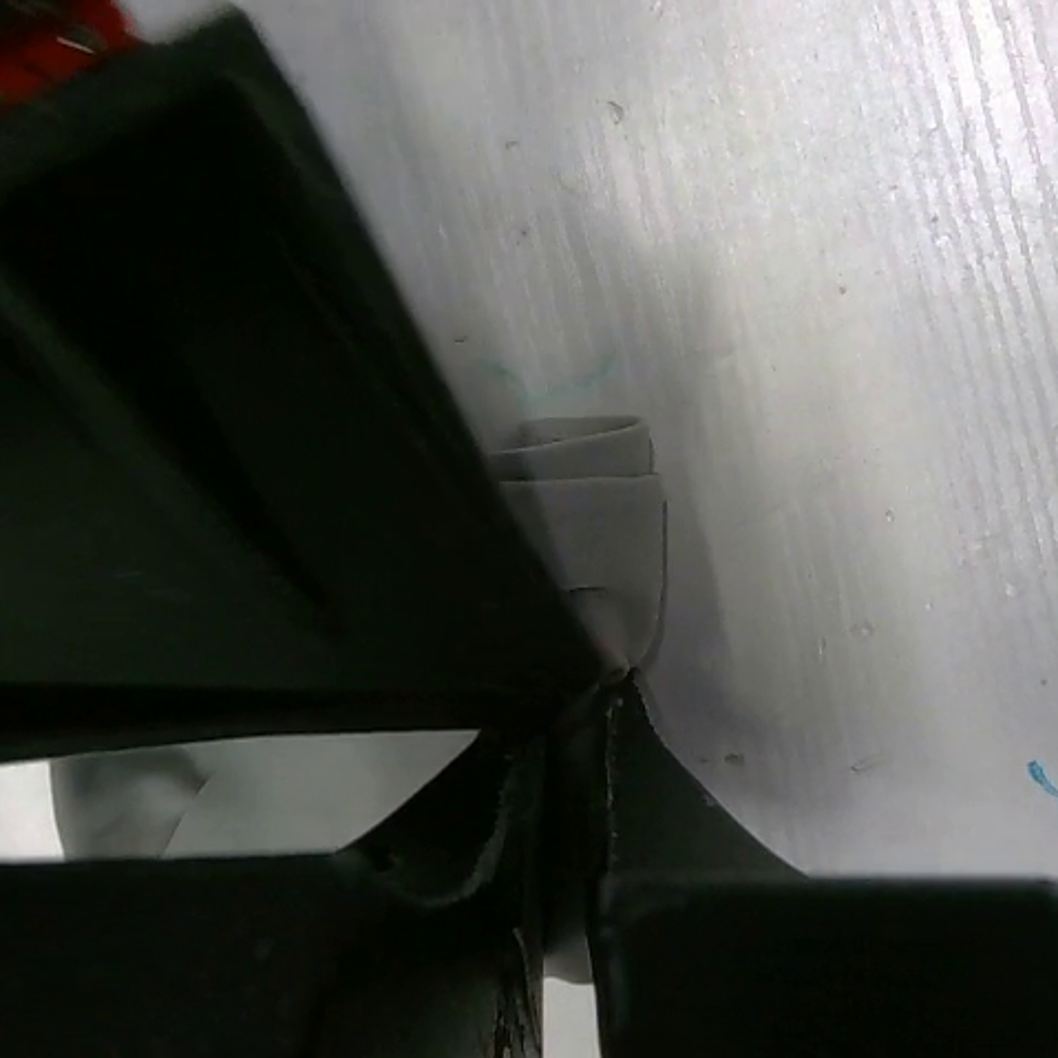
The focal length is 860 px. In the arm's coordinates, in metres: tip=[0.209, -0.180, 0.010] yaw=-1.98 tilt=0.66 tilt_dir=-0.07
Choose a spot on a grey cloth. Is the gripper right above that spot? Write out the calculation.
Grey cloth: pixel (582, 487)
Going straight down, the gripper lands at: (595, 672)
Offset right in the picture ≈ -0.002 m
Offset up in the picture ≈ 0.033 m
Picture right, in the arm's axes = (cos(yaw), sin(yaw)) = (cos(-1.98), sin(-1.98)) = (-0.398, -0.917)
Picture up, in the arm's axes = (-sin(yaw), cos(yaw)) = (0.917, -0.398)
Move = offset right * picture right + offset up * picture up = -0.002 * (-0.398, -0.917) + 0.033 * (0.917, -0.398) = (0.031, -0.011) m
New position = tip + move = (0.209, -0.180) + (0.031, -0.011) = (0.240, -0.191) m
Length of the move = sqrt(0.031^2 + (-0.011)^2) = 0.033 m
Lined up (within 0.02 m)? 0.033 >= 0.02, so no
